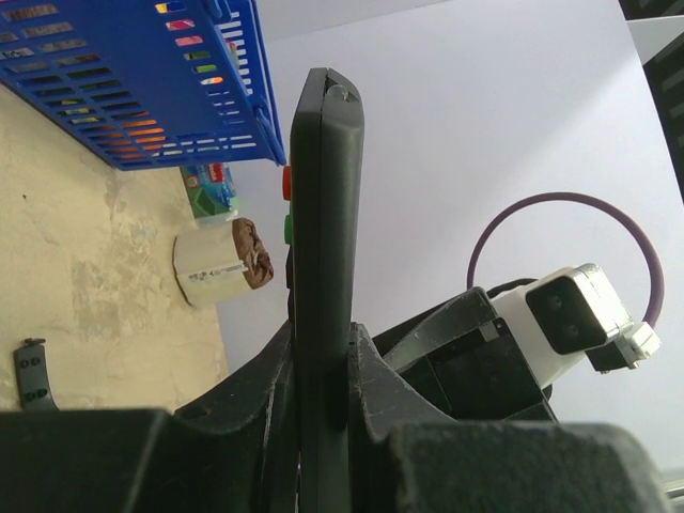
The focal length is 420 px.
Query: Range to the point at <313, 355>, in cm?
Result: 10.1 cm
Query: Work out how far the remote at <321, 203> is from the point at <526, 275>. In cm, please.
Result: 80.4 cm
Query: Is the remote at <321, 203> nearer to the camera than the point at <254, 211>, or the other way round?
Result: The remote at <321, 203>
Query: How far does the point at <429, 76> lie from the point of view of this shot, in cm?
Result: 84.4 cm
Query: In this image, which is closer: the point at <568, 76> or the point at <515, 410>?
Result: The point at <515, 410>
Query: At what distance from the camera does the point at <623, 93> appear, in cm?
Result: 82.6 cm
Query: Checking: how far is the point at <526, 275> from my camera right now, in cm?
Result: 80.4 cm
